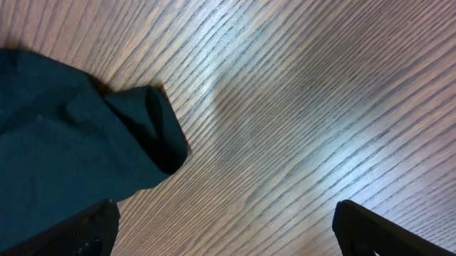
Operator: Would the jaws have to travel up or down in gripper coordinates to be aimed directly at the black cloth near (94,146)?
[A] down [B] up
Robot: A
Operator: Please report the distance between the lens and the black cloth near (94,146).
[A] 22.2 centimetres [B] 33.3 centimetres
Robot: A
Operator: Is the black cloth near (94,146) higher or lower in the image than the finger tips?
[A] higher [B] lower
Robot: A
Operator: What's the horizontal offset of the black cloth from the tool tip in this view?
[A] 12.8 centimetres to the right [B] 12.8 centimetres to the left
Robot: B
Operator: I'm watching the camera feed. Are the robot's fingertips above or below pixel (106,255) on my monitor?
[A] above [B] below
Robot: A
